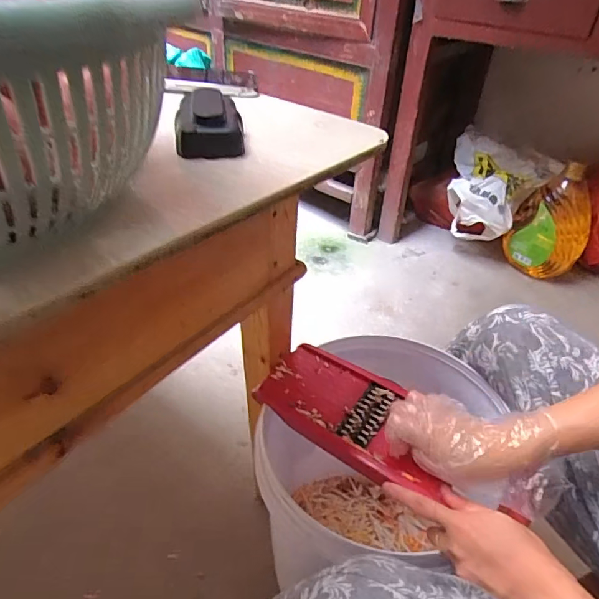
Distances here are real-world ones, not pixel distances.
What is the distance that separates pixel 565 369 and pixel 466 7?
0.913 metres

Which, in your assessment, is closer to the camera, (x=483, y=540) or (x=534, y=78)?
(x=483, y=540)

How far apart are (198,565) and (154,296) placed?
55.9cm

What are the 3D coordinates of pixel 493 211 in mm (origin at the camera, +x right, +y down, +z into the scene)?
(570, -258, 1260)

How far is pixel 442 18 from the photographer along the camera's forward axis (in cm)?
102.8

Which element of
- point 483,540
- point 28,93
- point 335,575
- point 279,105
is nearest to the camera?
point 28,93

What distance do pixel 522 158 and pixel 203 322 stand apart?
4.252 feet

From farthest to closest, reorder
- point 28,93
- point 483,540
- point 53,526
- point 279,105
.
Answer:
point 53,526
point 279,105
point 483,540
point 28,93

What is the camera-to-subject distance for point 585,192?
1344 mm

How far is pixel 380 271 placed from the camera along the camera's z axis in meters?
1.348

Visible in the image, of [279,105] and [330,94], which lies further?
[330,94]

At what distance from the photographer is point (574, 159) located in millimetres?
1350

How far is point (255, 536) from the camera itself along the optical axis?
2.380ft

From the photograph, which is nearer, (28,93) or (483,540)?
(28,93)

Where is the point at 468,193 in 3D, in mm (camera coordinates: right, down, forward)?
(501, -312, 1272)

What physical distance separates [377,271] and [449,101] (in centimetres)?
61.1

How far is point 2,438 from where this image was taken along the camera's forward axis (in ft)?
0.899

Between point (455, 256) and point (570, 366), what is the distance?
0.990 metres

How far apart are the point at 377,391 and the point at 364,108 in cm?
97.7

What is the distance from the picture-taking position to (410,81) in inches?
45.16

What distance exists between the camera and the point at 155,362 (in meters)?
0.357

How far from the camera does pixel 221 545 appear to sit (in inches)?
28.02

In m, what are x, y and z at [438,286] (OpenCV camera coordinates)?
(0.416, -0.040, 1.287)
